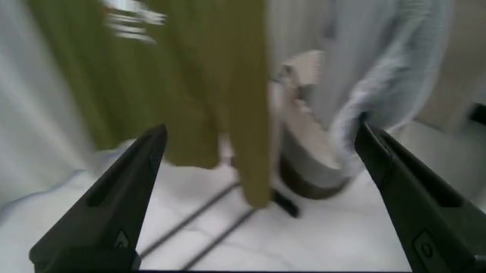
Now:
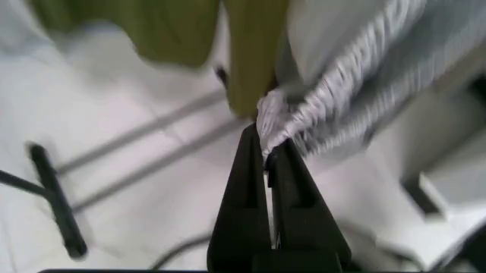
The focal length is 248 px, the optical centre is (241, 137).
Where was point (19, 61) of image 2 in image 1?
[60, 193]
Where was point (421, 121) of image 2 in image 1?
[441, 160]
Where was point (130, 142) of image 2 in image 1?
[160, 247]
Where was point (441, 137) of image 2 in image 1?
[470, 171]
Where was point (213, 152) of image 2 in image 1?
[241, 239]
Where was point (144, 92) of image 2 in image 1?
[168, 195]
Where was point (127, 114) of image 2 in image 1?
[154, 220]
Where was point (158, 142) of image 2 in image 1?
[186, 241]
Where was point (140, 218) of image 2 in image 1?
out of view
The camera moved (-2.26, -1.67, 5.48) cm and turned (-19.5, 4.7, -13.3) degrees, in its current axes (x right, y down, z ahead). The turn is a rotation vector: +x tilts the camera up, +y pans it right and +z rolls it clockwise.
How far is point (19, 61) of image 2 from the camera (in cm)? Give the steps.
Same point in image 1: (60, 193)
Lens distortion: small
With the camera's turn undone = (60, 193) rotated by (19.5, -4.7, 13.3) degrees = (26, 60)
Parallax in x = 26 - 19 = 7 px, too small to triangulate
Depth ~ 95.1 cm
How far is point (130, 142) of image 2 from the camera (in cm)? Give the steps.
Same point in image 1: (160, 247)
Lens distortion: small
With the camera's turn undone = (160, 247) rotated by (19.5, -4.7, 13.3) degrees = (131, 136)
Parallax in y = 136 - 142 = -6 px, too small to triangulate
Depth ~ 87.0 cm
